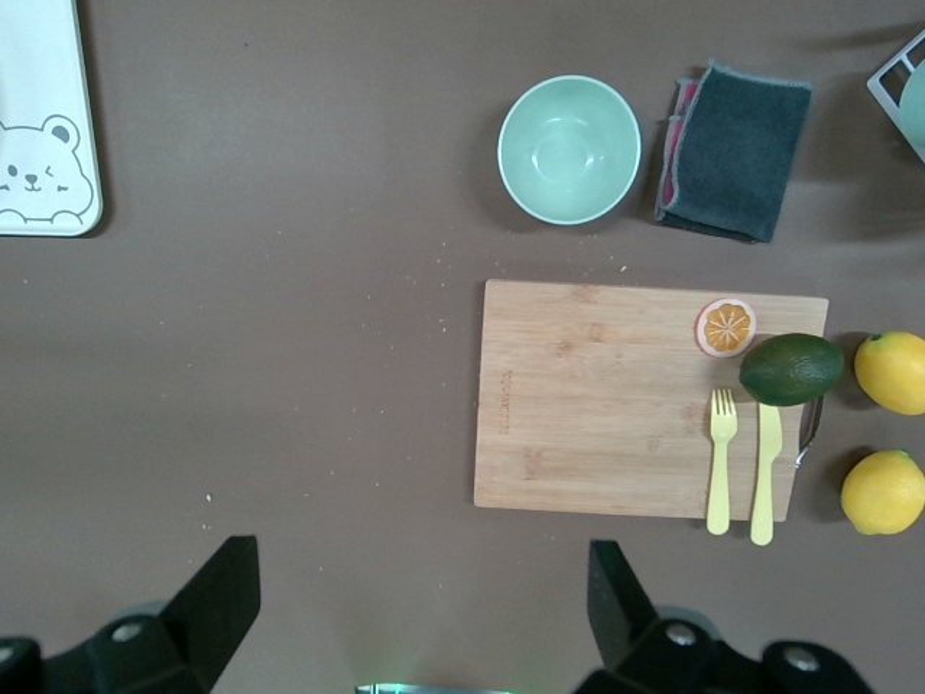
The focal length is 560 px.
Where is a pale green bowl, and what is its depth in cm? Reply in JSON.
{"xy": [570, 145], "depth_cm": 50.2}
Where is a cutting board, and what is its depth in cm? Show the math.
Pixel: (596, 379)
Endpoints: (644, 515), (656, 290)
Apparent size = sqrt((656 - 644)^2 + (515 - 290)^2) = 225 px
Physical size: about 23.6 cm
Depth = focal length * physical size / apparent size = 560 * 23.6 / 225 = 58.7 cm
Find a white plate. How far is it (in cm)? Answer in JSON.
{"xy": [49, 172], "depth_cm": 53.7}
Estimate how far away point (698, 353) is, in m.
0.54
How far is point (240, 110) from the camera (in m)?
0.52
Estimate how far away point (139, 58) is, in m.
0.51
